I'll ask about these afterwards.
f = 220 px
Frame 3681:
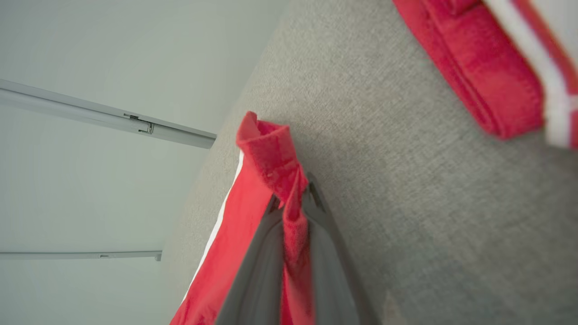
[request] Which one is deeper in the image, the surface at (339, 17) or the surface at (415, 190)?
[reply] the surface at (339, 17)
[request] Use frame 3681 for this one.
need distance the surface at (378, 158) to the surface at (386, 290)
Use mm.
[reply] 61 millimetres
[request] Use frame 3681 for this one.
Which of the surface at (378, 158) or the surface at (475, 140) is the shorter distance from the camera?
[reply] the surface at (475, 140)
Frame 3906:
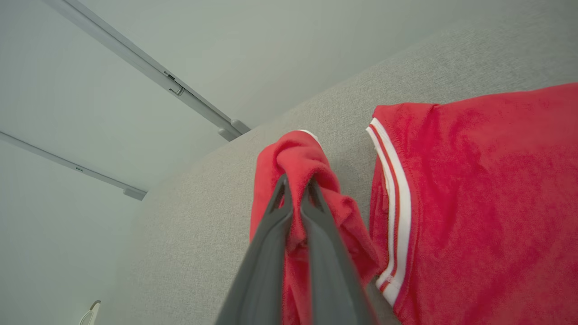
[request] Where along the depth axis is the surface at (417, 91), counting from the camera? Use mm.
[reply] 224 millimetres
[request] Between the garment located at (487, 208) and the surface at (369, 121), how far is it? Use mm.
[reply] 132 millimetres
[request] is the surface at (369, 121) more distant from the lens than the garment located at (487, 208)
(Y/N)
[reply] Y
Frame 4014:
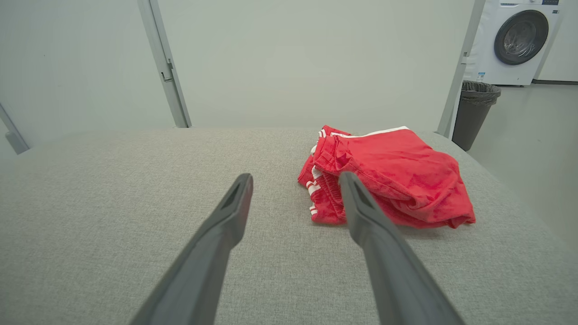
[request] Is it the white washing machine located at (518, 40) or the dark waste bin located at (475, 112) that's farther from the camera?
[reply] the white washing machine
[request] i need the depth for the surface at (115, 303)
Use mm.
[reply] 208 millimetres
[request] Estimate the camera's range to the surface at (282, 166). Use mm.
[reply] 351 millimetres
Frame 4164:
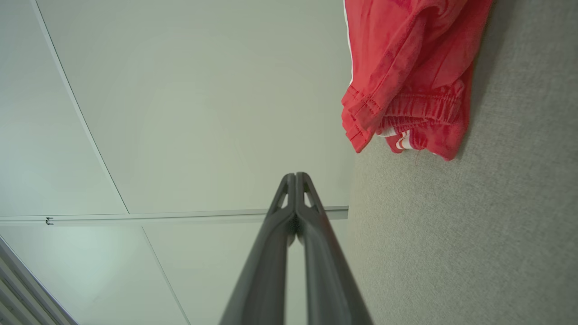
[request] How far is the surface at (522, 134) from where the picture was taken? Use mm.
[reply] 115 millimetres
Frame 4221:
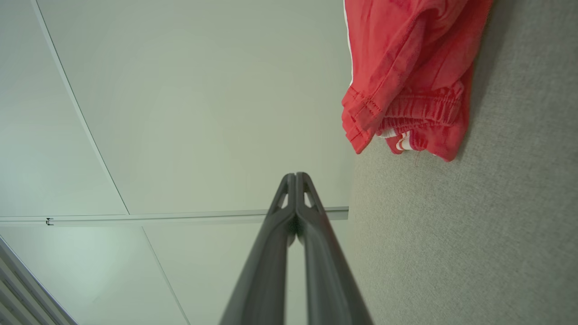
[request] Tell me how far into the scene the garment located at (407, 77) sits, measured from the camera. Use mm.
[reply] 129 millimetres
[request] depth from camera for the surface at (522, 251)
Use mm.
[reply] 120 millimetres
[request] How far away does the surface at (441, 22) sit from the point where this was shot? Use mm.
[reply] 111 millimetres
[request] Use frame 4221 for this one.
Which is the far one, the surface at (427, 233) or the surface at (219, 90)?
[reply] the surface at (219, 90)
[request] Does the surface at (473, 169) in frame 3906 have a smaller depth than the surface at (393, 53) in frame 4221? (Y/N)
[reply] N
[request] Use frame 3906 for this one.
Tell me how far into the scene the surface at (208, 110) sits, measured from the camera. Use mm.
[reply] 737 millimetres
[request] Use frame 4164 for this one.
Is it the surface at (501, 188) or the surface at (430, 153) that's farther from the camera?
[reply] the surface at (430, 153)
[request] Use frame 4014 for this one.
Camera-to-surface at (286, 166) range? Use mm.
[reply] 350 millimetres
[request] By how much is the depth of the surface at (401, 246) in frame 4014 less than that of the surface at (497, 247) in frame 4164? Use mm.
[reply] 65 millimetres
